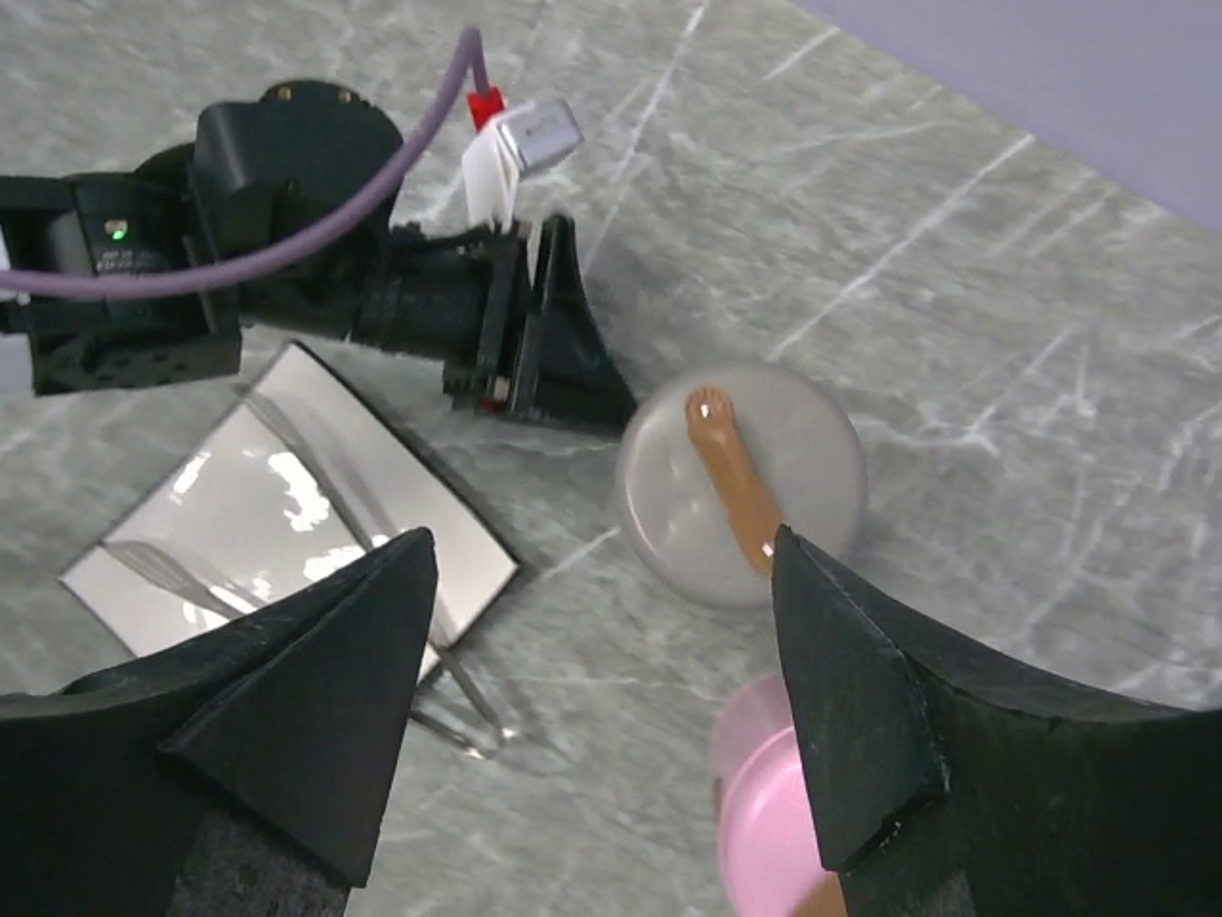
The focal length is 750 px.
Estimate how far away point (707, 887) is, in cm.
44.1
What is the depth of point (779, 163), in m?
0.502
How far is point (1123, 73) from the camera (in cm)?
46.0
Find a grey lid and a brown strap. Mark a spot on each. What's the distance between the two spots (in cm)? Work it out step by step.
Grey lid: at (799, 438), depth ~ 32.5 cm
Brown strap: at (753, 514), depth ~ 31.2 cm
Offset across the image ~ 3.9 cm
Depth offset = 32.5 - 31.2 = 1.3 cm
Straight-line distance = sqrt(offset across the image**2 + depth offset**2) = sqrt(3.9**2 + 1.3**2) = 4.1 cm
